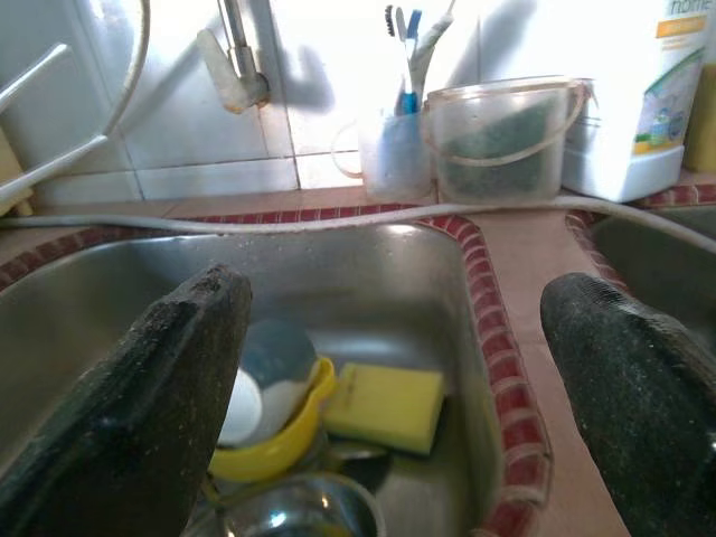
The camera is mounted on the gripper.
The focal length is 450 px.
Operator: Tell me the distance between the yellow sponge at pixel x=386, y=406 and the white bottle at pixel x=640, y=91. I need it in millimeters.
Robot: Approximately 296 millimeters.
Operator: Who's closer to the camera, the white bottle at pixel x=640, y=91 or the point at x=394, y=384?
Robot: Looks like the white bottle at pixel x=640, y=91.
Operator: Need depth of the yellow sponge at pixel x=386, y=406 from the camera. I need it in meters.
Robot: Around 0.360 meters.
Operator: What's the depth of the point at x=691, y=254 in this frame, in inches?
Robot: The depth is 14.3 inches.
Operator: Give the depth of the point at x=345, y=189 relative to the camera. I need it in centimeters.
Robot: Depth: 46.5 centimeters.
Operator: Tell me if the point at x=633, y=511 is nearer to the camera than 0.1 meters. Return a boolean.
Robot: True
